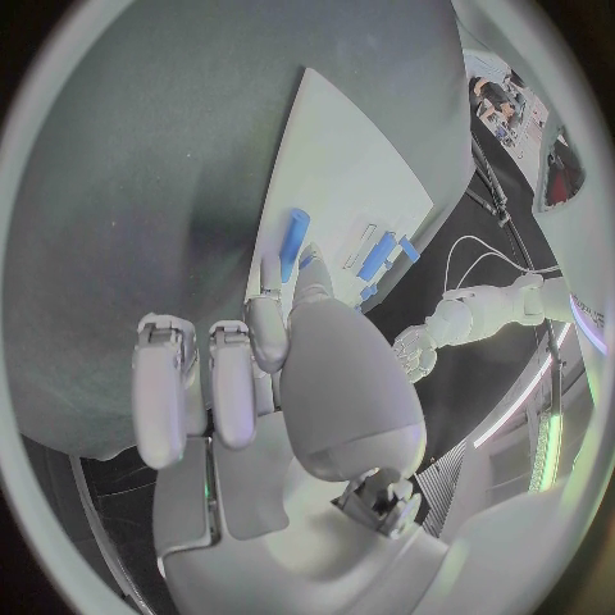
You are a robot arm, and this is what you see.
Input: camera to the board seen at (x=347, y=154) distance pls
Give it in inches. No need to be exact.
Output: Around 4 inches.
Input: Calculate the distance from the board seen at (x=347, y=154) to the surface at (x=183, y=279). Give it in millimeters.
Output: About 134 millimeters.
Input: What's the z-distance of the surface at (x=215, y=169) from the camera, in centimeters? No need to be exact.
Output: Estimated at 7 centimeters.
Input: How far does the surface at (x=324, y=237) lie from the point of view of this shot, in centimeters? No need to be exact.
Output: About 16 centimeters from the camera.
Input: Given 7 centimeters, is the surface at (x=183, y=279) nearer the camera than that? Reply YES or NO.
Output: NO
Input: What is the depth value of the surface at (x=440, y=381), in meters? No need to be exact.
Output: 0.81 meters.
